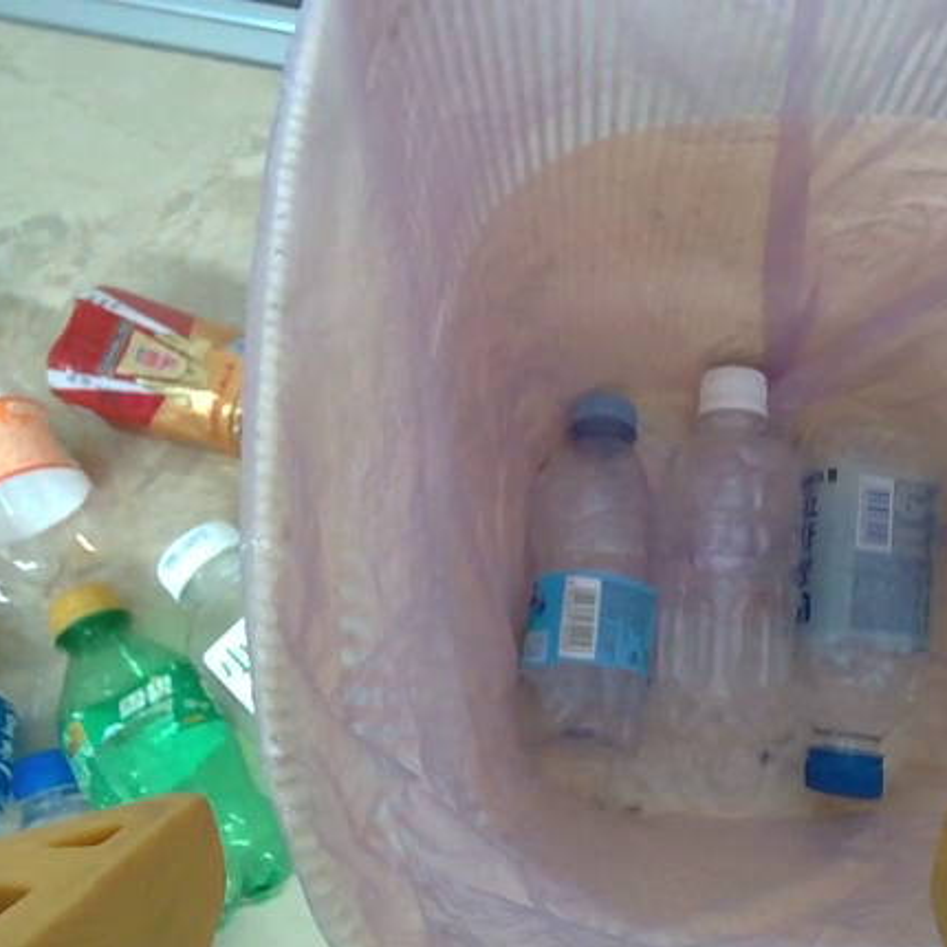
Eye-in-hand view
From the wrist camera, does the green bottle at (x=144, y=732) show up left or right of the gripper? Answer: From the hand's current position, the green bottle at (x=144, y=732) is to the left.
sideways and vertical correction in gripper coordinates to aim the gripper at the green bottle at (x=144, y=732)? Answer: The in-plane displacement from the gripper axis to the green bottle at (x=144, y=732) amounts to 176 millimeters left and 160 millimeters down.
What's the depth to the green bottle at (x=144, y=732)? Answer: The distance from the camera to the green bottle at (x=144, y=732) is 348 millimeters.
